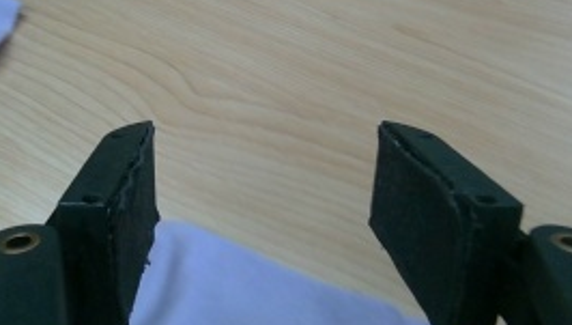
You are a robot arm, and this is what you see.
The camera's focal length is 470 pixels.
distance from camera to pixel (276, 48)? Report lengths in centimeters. 26 cm.
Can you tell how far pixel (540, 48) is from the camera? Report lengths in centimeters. 28 cm.
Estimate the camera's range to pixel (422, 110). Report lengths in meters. 0.24 m.
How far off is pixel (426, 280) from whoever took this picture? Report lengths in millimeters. 84 mm.
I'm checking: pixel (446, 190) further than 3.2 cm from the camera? Yes.
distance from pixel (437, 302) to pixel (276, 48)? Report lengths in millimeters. 203 mm.
